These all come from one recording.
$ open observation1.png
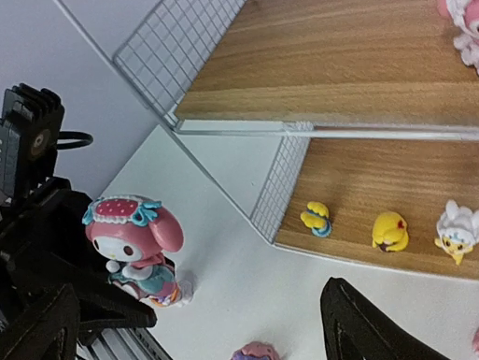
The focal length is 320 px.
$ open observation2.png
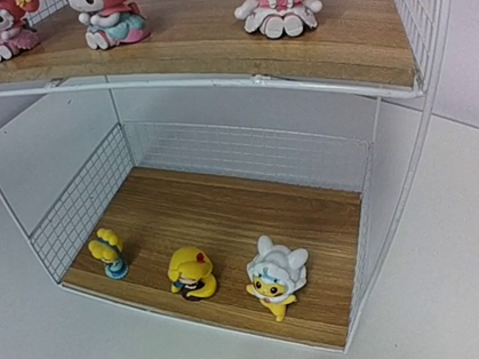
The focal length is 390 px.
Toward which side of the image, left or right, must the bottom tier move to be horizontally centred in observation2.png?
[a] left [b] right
[b]
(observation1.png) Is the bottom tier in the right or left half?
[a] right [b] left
[a]
